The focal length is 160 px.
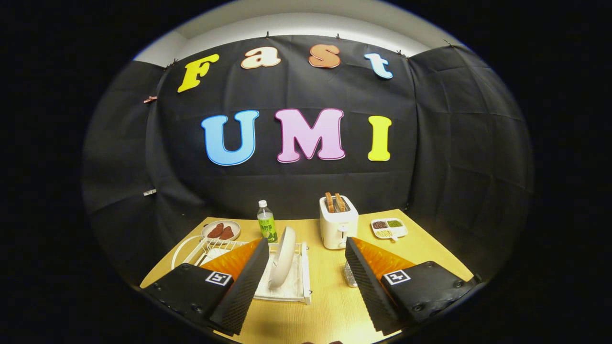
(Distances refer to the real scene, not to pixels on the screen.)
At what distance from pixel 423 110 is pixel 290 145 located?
3.123 ft

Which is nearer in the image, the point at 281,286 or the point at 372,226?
the point at 281,286

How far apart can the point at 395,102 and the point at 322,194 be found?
31.14 inches

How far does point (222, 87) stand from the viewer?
59.0 cm

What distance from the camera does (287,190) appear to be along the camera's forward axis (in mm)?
789

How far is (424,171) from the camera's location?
34.01 inches

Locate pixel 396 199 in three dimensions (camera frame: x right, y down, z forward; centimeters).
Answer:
(58.7, 16.8, 94.3)

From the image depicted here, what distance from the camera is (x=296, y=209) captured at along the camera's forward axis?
32.48 inches

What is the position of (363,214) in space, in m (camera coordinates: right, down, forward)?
(0.298, 0.236, 0.827)

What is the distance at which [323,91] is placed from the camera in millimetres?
686

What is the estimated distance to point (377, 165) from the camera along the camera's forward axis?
84.9 cm

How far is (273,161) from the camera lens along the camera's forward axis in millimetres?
740

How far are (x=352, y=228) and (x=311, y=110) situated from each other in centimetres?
62.7

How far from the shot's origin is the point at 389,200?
0.935m

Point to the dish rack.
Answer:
(291,292)

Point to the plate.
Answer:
(283, 256)

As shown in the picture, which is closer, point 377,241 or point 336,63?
point 377,241

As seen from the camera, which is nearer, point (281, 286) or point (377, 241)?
point (281, 286)

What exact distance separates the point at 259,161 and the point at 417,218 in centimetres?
115.1
